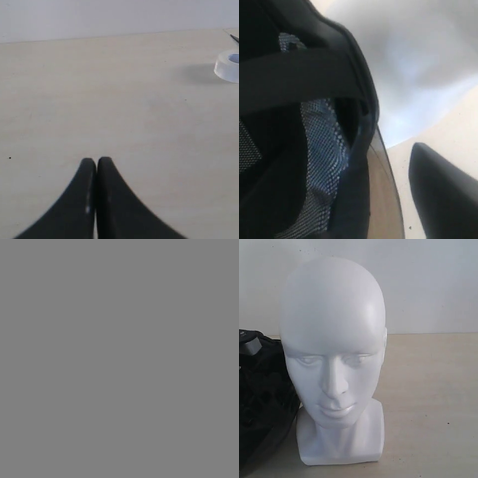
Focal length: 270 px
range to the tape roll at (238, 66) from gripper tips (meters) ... 0.437
